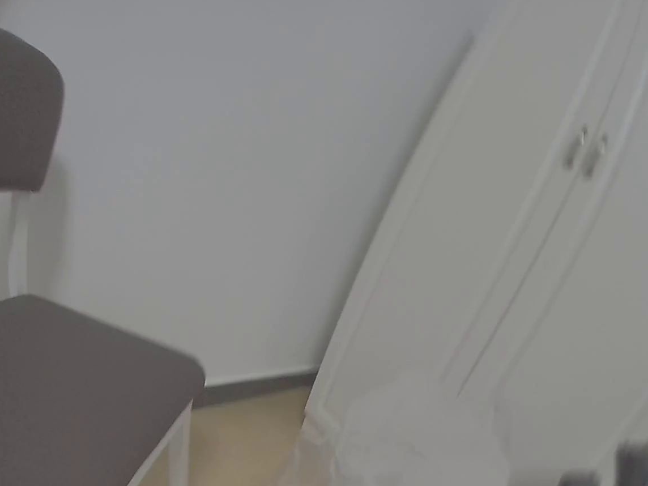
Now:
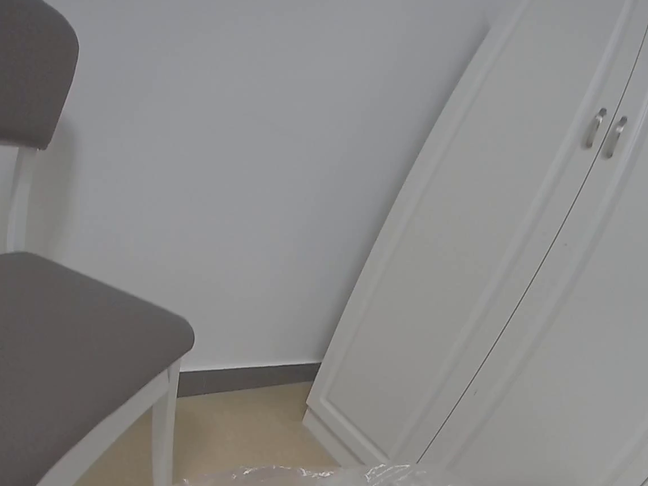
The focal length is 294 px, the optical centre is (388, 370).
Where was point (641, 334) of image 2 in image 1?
[617, 346]
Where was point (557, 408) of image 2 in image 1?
[540, 414]
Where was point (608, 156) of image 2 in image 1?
[589, 174]
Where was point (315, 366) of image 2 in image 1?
[312, 375]
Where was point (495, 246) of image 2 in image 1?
[479, 263]
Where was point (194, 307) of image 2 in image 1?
[192, 331]
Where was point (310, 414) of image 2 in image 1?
[308, 422]
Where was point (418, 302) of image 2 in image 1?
[408, 316]
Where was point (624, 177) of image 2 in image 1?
[604, 193]
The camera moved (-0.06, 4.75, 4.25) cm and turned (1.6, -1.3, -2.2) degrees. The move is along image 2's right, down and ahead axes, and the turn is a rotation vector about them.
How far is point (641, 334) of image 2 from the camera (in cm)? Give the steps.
Match in image 1: (617, 346)
Lens distortion: too large to triangulate
Depth by eye ≈ 42.0 cm
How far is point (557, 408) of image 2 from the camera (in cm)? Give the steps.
Match in image 1: (540, 414)
Lens distortion: too large to triangulate
Depth by eye ≈ 51.9 cm
